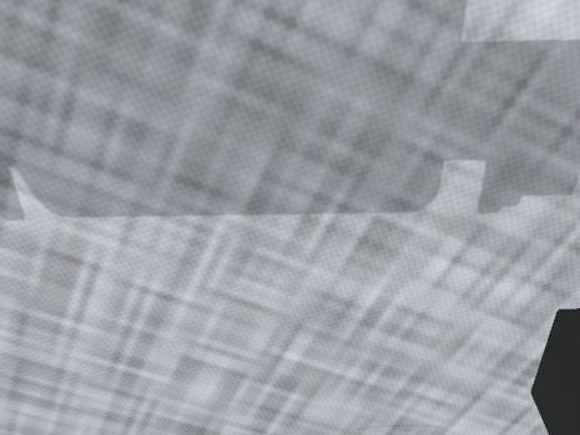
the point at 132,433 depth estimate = 19 cm
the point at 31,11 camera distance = 11 cm
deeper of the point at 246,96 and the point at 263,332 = the point at 263,332
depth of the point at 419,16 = 11 cm
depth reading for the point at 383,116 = 12 cm
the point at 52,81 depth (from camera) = 12 cm
